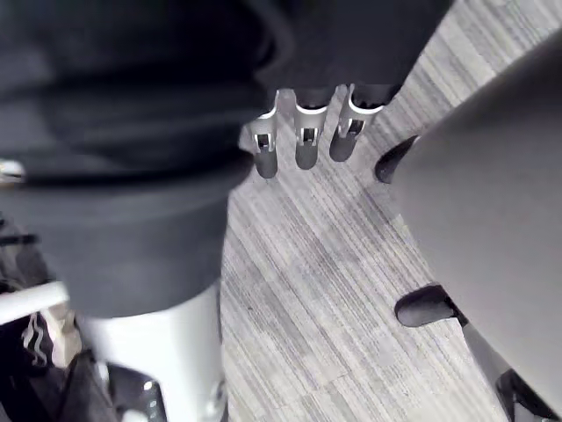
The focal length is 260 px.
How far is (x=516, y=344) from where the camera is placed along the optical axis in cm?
10.9

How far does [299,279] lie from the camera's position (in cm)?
69.2

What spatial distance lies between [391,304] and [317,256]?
0.20 meters

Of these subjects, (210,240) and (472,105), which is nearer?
(210,240)

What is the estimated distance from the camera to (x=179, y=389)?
2.98 inches

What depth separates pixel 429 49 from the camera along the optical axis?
57.5cm

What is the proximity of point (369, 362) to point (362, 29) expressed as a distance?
2.404ft

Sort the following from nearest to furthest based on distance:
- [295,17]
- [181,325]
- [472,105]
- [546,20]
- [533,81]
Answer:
[295,17]
[181,325]
[533,81]
[472,105]
[546,20]

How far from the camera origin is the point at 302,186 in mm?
678

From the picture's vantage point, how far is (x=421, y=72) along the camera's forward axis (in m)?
0.58

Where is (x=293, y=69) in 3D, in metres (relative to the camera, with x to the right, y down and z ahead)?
(0.005, -0.038, 0.067)

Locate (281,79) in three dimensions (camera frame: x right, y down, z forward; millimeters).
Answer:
(2, -37, 69)

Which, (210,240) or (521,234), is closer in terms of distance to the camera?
(210,240)

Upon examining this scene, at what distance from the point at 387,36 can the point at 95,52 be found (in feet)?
0.21

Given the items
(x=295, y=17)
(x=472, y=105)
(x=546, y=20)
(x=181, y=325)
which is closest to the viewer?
(x=295, y=17)

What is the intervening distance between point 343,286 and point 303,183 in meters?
0.28

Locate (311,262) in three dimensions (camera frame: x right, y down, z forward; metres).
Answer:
(0.096, 0.107, 0.680)

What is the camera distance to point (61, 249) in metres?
0.06

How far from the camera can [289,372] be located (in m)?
0.72

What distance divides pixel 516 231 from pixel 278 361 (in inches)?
29.01

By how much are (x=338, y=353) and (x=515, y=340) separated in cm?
63.0

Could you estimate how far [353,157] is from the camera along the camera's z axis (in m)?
0.63

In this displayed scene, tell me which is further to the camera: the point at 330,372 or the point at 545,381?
the point at 330,372
